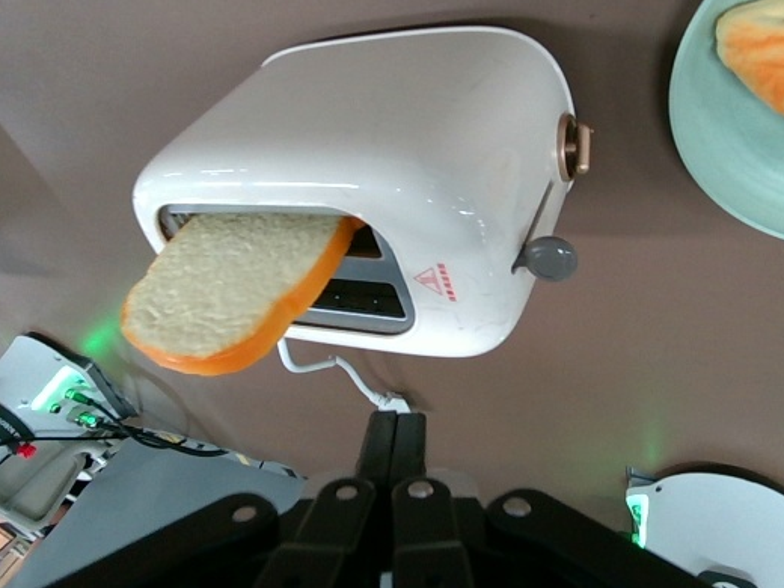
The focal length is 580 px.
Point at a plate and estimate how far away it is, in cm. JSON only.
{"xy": [756, 165], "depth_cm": 34.0}
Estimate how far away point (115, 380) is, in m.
0.991
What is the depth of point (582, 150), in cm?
33.3
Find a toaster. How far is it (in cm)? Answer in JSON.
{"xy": [437, 134], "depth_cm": 26.0}
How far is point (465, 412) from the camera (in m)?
0.647
